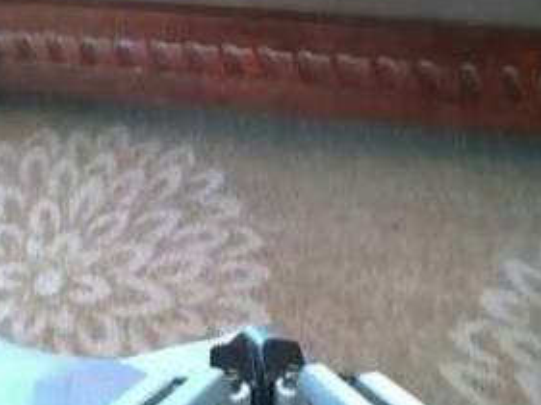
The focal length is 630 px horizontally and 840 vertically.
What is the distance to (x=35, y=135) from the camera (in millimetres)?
786

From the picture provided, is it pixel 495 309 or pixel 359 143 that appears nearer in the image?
pixel 495 309

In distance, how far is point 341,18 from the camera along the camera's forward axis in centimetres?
63.7

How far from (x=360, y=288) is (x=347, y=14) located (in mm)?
206

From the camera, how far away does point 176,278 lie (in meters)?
0.636

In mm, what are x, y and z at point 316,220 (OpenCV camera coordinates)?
(49, 14, 700)

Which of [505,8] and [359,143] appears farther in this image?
[359,143]

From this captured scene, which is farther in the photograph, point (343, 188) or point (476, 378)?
point (343, 188)

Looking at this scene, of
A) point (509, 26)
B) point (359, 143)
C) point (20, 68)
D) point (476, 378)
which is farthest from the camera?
point (359, 143)

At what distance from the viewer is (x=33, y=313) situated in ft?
1.963

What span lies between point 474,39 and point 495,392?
9.89 inches

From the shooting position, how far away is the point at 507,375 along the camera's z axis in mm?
577

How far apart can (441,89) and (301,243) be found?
186mm

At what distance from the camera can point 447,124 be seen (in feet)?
2.182

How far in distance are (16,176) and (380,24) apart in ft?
1.452

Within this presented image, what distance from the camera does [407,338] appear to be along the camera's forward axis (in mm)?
600

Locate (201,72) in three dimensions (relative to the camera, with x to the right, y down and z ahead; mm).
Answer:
(-75, -105, 664)

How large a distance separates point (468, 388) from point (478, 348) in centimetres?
3.9

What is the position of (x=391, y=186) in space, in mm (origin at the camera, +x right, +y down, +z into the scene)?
(138, -15, 739)

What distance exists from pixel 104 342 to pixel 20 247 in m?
0.149

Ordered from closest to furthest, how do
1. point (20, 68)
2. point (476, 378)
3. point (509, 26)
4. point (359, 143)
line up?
point (476, 378) < point (509, 26) < point (20, 68) < point (359, 143)

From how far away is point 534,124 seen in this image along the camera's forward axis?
0.659 metres

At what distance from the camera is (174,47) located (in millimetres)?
656
